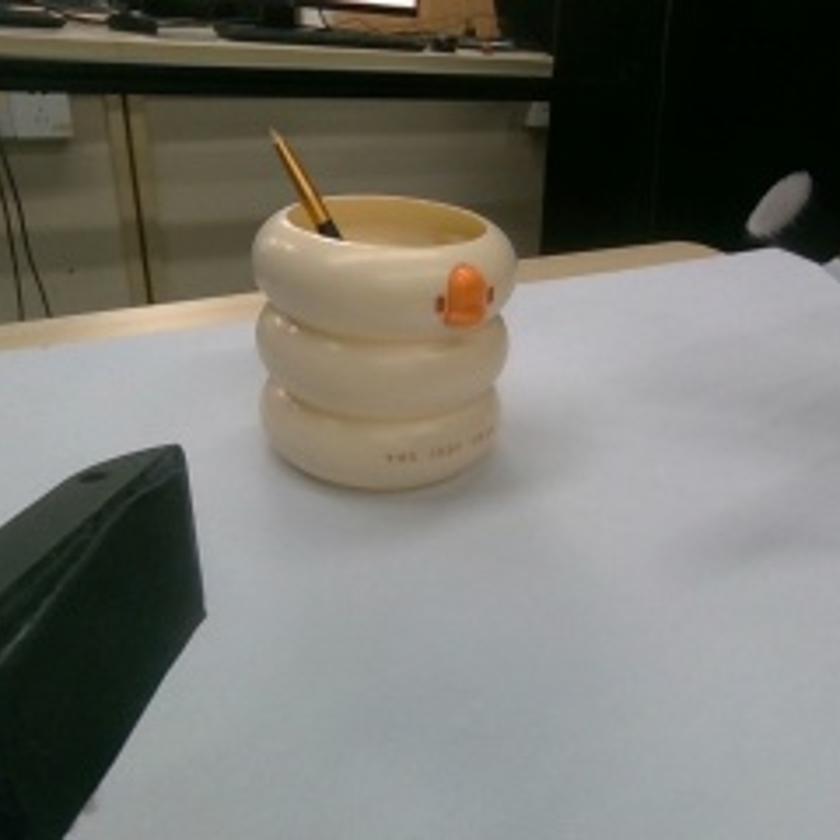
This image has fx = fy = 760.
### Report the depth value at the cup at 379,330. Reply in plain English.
The depth is 26.6 cm.

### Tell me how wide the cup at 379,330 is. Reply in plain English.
Probably around 9.6 cm.

